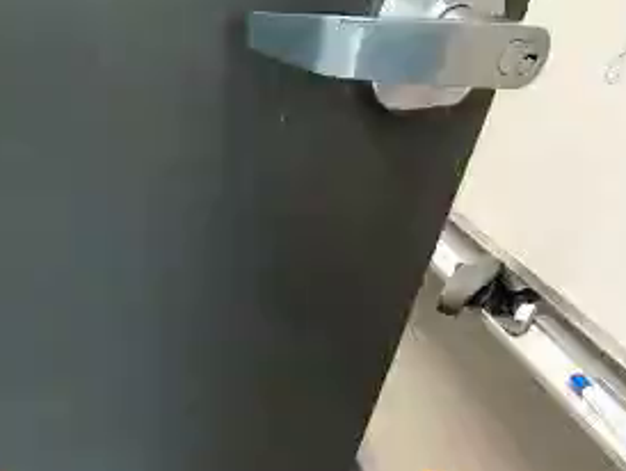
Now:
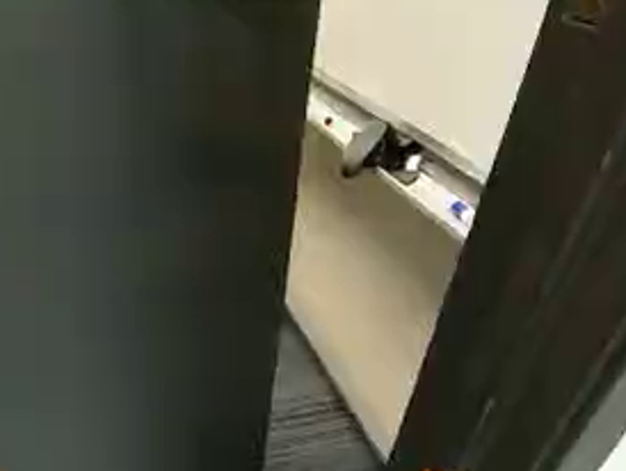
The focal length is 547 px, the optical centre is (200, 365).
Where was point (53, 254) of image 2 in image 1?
[83, 389]
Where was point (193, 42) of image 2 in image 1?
[312, 165]
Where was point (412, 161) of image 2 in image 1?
[524, 309]
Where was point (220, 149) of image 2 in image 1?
[317, 291]
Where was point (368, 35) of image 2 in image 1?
[491, 163]
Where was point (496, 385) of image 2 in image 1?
out of view
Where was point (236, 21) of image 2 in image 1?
[372, 147]
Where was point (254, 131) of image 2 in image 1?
[364, 275]
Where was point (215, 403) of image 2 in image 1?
out of view
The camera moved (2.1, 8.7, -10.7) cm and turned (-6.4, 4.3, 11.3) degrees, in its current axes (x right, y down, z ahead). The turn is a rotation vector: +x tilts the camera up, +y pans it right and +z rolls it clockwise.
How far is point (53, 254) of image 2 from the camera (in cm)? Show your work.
Match in image 1: (83, 389)
Lens distortion: small
Without the rotation = (83, 389) rotated by (6.4, -4.3, -11.3) degrees = (41, 355)
Parallax in y = 355 - 254 = 101 px
Pixels from centre = 355 - 365 = -10 px
Depth = (focal length * move down - pixels from centre * move ahead) / parallax = (547 * 8.7 - (-10) * (-10.7)) / 101 = (4758.9 - 107) / 101 = 4651.9 / 101 = 46.1 cm
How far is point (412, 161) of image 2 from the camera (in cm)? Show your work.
Match in image 1: (524, 309)
Lens distortion: small
Without the rotation = (524, 309) rotated by (6.4, -4.3, -11.3) degrees = (455, 192)
Parallax in x = 455 - 412 = 43 px
Pixels from centre = 455 - 200 = 255 px
Depth = (focal length * move right - pixels from centre * move ahead) / parallax = (547 * 2.1 - 255 * (-10.7)) / 43 = (1148.7 - (-2728.5)) / 43 = 3877.2 / 43 = 90.2 cm
